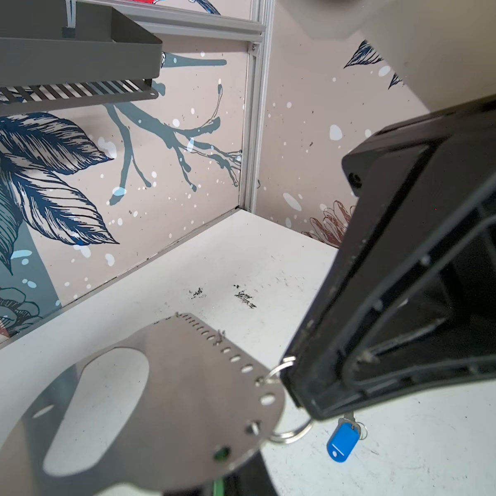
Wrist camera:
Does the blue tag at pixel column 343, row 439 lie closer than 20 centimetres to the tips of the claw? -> no
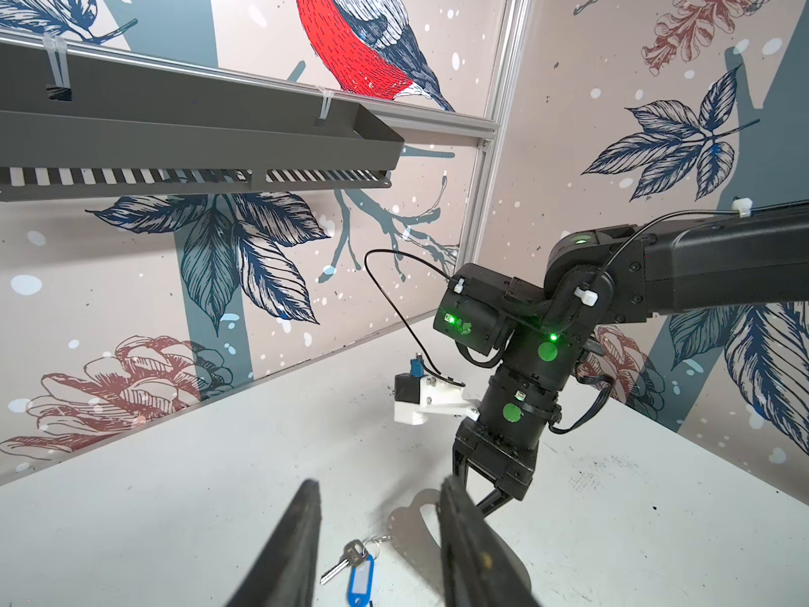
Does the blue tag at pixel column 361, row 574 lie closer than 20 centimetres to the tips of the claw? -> no
